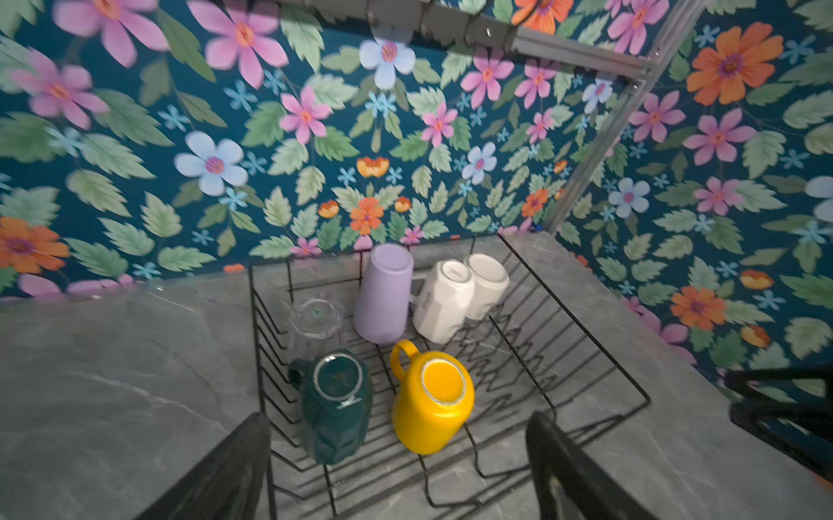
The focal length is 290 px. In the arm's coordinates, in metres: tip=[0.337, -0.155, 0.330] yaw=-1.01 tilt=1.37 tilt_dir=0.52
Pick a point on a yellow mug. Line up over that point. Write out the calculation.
Yellow mug: at (435, 398)
Spot straight below the gripper: below the image
Error right in the image ≈ 0.072 m
Error up in the image ≈ 0.112 m
Image right, in the arm's axes = (cos(yaw), sin(yaw)) = (cos(-1.01), sin(-1.01)) = (0.532, -0.847)
Image up, in the arm's axes = (-sin(yaw), cos(yaw)) = (0.847, 0.532)
Move = error right × image right + error up × image up = 0.072 × (0.532, -0.847) + 0.112 × (0.847, 0.532) = (0.133, -0.001) m
Target = tip + move = (0.337, -0.155) + (0.133, -0.001) = (0.470, -0.156) m
Length of the move = √(0.133² + (-0.001)²) = 0.133 m
Lined up already (within 0.02 m)? 0.133 ≥ 0.02, so no
